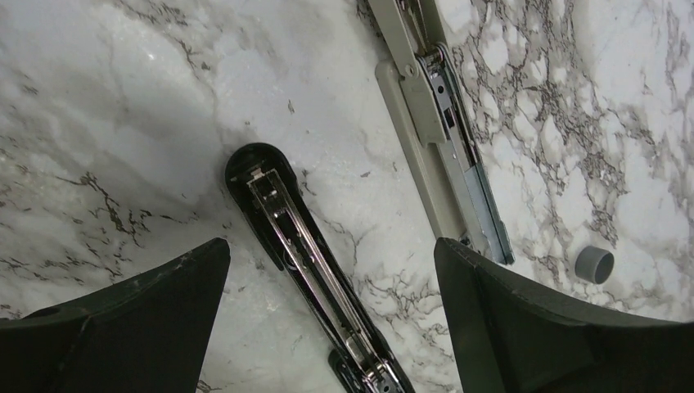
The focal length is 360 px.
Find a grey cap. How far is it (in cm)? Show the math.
Position in the image: (596, 258)
Edge pixels: (577, 259), (611, 270)
Size in pixels = √((611 - 577)² + (270 - 259)²) = 36 px
Actual size ≈ 3.3 cm
Depth = focal length × actual size / size in pixels = 360 × 3.3 / 36 = 33.0 cm
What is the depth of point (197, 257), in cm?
11.6
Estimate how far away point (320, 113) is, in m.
0.18
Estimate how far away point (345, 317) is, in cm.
18.6
